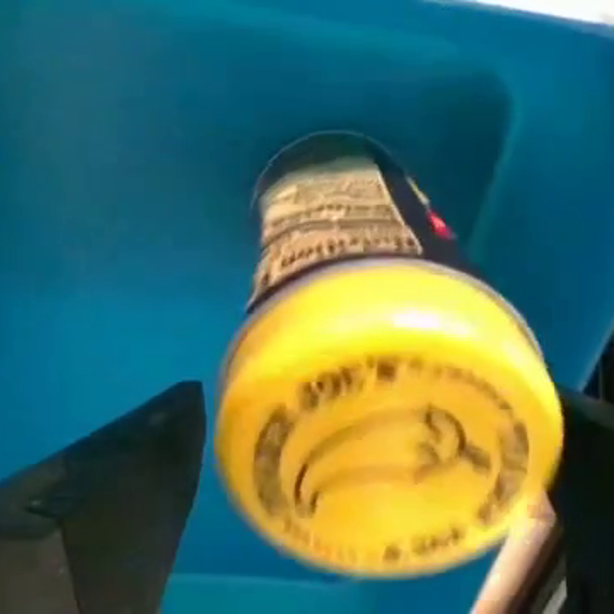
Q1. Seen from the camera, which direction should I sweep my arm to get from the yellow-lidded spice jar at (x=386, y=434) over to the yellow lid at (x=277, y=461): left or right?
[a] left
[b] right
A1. [a] left

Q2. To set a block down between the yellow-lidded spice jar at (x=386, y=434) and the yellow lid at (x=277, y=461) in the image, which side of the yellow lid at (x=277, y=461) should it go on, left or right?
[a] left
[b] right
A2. [b] right

